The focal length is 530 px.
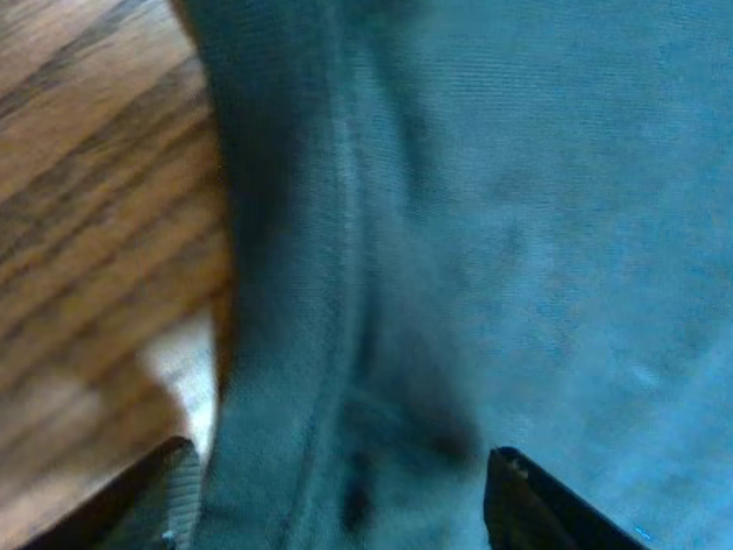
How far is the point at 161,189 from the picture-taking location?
0.08 m

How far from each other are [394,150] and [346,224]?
0.01 meters

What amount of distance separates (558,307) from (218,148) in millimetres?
78

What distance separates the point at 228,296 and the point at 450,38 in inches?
2.25

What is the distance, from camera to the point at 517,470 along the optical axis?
3.20 inches

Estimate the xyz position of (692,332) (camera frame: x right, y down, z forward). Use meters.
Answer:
(0.081, 0.014, 0.135)

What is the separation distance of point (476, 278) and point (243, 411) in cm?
5.2

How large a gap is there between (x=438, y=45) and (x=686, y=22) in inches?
2.05

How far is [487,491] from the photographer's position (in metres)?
0.10

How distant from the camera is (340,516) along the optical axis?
0.384ft

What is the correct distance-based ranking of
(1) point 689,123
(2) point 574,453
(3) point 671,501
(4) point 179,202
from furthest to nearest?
(3) point 671,501 > (2) point 574,453 > (1) point 689,123 > (4) point 179,202

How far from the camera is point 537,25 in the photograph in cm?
9.3

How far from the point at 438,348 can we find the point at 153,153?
65mm

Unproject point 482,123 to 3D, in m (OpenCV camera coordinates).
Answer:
(0.021, -0.027, 0.096)

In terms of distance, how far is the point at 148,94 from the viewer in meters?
0.08

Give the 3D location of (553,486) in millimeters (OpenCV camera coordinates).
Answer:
(27, 30, 76)

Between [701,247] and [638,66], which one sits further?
[701,247]

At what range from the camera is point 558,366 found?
12.4cm

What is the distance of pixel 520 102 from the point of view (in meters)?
0.10

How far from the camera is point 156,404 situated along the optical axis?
0.09 metres

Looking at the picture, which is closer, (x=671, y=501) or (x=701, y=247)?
(x=701, y=247)

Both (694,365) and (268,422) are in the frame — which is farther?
(694,365)

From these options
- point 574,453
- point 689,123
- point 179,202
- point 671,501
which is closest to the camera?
point 179,202
